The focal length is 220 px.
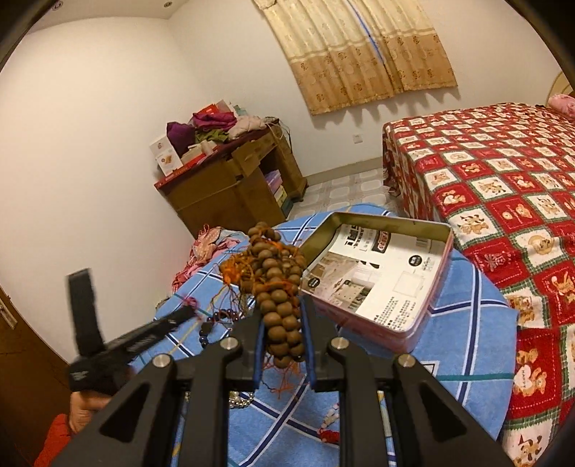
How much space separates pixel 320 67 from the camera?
5.056ft

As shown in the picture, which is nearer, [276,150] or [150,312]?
[150,312]

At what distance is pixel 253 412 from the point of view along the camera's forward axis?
179mm

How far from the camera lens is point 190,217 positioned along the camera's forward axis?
4.626 ft

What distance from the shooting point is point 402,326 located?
19.3 cm

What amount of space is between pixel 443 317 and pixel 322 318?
169 millimetres

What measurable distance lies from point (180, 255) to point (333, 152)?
1.68 metres

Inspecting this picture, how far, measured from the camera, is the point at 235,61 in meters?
1.67

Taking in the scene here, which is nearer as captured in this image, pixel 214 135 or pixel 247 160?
pixel 247 160

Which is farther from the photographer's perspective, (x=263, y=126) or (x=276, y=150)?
(x=276, y=150)

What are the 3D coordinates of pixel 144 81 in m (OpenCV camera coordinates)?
(-1.143, -1.262, 1.192)

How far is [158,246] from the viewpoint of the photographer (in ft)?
4.07

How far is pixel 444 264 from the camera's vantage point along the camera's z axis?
0.18m

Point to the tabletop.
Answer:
(464, 345)

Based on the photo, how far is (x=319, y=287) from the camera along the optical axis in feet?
0.98

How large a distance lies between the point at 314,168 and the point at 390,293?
7.036 feet

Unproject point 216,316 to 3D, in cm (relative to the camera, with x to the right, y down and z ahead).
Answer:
(-11.6, 13.5, 33.3)

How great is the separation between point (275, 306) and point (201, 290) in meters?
0.37
